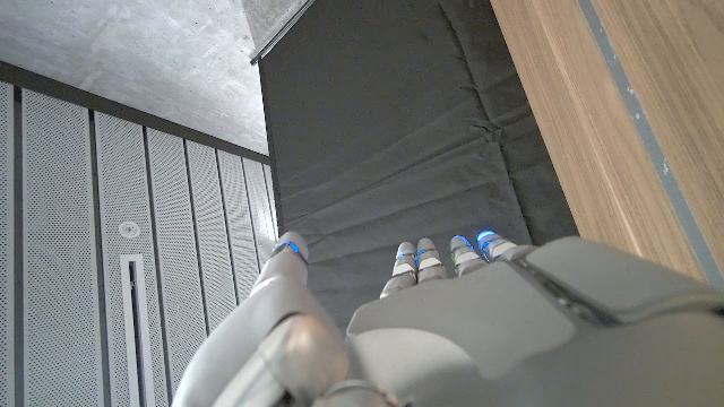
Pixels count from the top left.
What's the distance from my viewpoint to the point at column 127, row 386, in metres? Around 0.970 meters
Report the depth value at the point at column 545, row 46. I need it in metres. Around 0.367 meters
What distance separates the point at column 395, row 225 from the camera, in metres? Around 0.724 meters
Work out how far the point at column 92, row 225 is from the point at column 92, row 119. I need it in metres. Around 0.466 meters
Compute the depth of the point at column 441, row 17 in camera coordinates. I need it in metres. Around 0.700 meters
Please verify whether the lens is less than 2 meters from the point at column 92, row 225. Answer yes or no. Yes
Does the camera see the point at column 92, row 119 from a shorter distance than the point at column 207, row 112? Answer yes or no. Yes
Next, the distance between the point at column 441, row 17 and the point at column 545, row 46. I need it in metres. Around 0.440 meters
